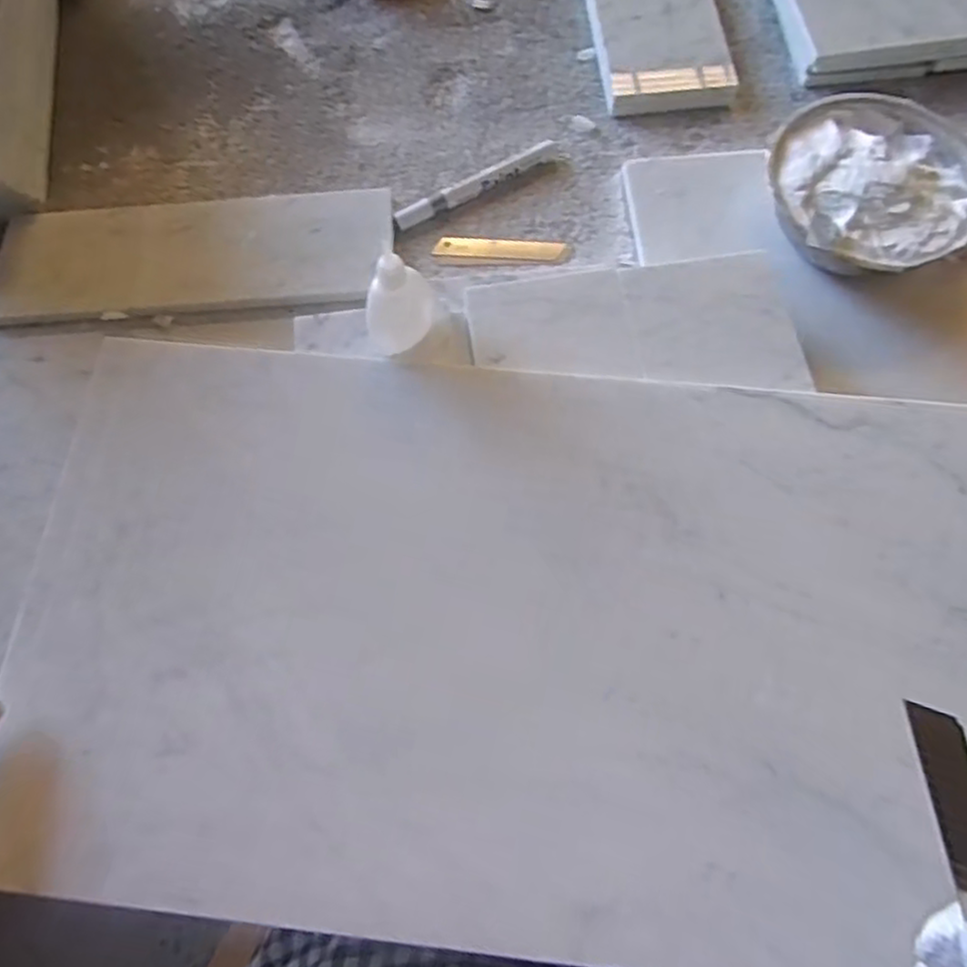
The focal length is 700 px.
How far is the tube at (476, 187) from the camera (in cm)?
55.6
